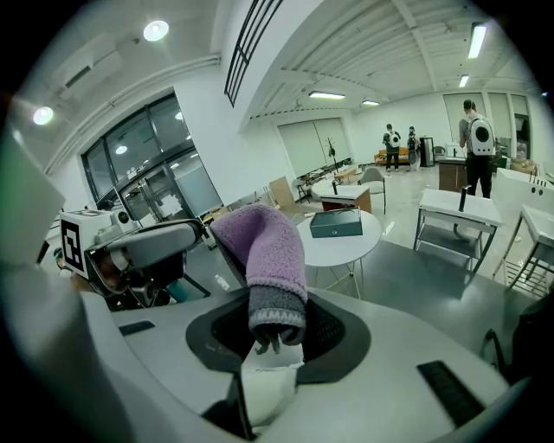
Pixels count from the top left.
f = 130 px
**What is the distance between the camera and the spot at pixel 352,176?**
I'd say 4.47 m.

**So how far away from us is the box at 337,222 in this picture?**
About 0.58 m from the camera.

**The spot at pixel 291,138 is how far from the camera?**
Roughly 4.00 m from the viewpoint.

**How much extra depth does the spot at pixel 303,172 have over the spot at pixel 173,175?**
by 1.51 m

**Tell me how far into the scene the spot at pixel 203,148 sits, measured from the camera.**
2.91 m or so.

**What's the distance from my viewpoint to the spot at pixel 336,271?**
Around 1.20 m.

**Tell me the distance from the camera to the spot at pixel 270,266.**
It's 0.08 m away.

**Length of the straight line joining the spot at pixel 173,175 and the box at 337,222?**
About 4.21 m apart.

